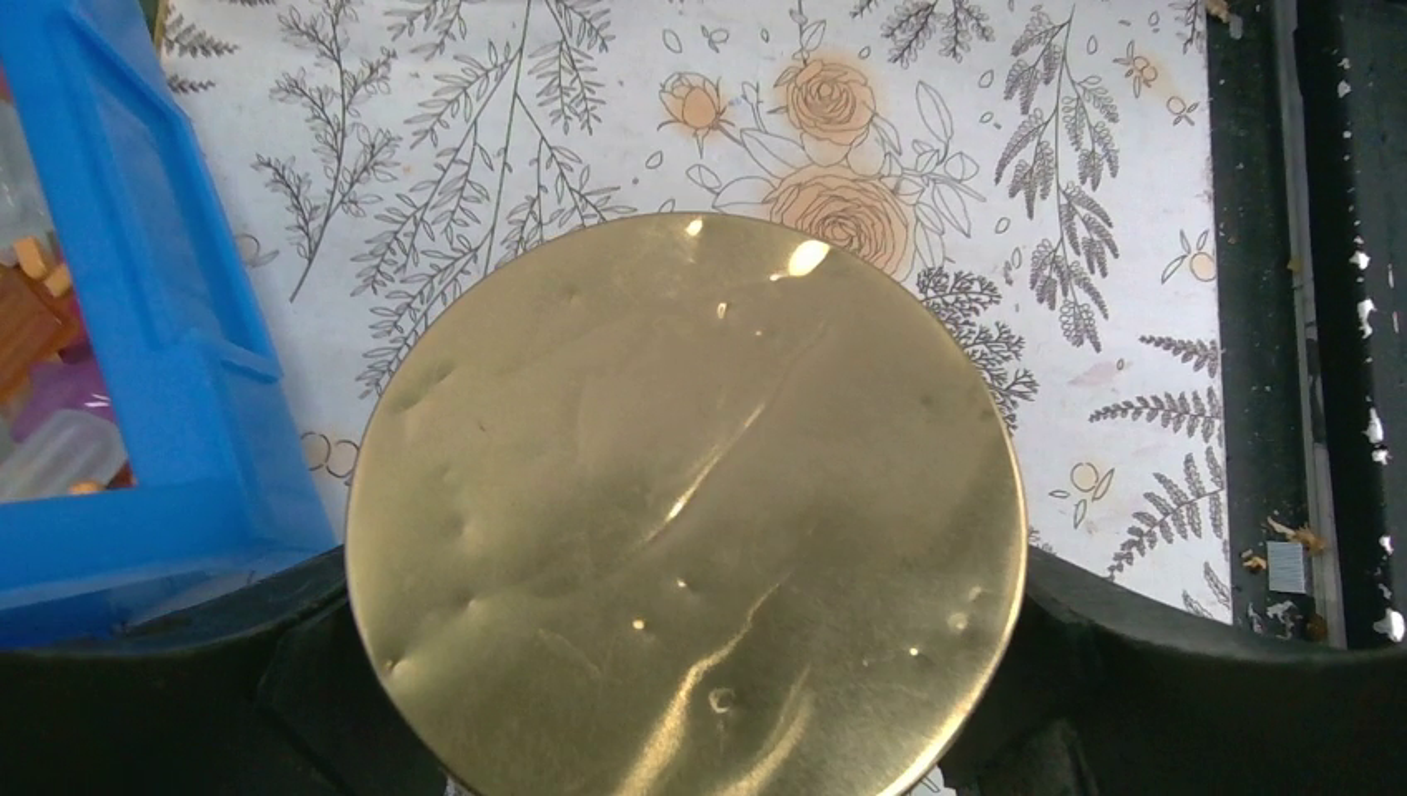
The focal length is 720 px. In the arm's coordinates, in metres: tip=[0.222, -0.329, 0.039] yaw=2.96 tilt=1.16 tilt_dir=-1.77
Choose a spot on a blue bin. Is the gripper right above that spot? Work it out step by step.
Blue bin: at (120, 554)
Going straight down, the gripper lands at: (696, 495)
Error right in the image ≈ -0.083 m
Error up in the image ≈ -0.016 m
Image right, in the arm's axes = (cos(yaw), sin(yaw)) = (cos(2.96), sin(2.96)) = (-0.984, 0.181)
Image up, in the arm's axes = (-sin(yaw), cos(yaw)) = (-0.181, -0.984)
Move = error right × image right + error up × image up = -0.083 × (-0.984, 0.181) + (-0.016) × (-0.181, -0.984) = (0.085, 0.001) m
New position = tip + move = (0.222, -0.329) + (0.085, 0.001) = (0.307, -0.328) m
Length of the move = √(0.085² + 0.001²) = 0.085 m
Lined up (within 0.02 m)? 0.085 ≥ 0.02, so no
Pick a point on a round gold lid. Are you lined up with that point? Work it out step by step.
Round gold lid: at (686, 514)
Going straight down, the gripper lands at: (696, 495)
Error right in the image ≈ -0.003 m
Error up in the image ≈ -0.013 m
Image right, in the arm's axes = (cos(yaw), sin(yaw)) = (cos(2.96), sin(2.96)) = (-0.984, 0.181)
Image up, in the arm's axes = (-sin(yaw), cos(yaw)) = (-0.181, -0.984)
Move = error right × image right + error up × image up = -0.003 × (-0.984, 0.181) + (-0.013) × (-0.181, -0.984) = (0.005, 0.012) m
New position = tip + move = (0.222, -0.329) + (0.005, 0.012) = (0.227, -0.317) m
Length of the move = √(0.005² + 0.012²) = 0.013 m
Lined up (within 0.02 m)? 0.013 < 0.02, so yes
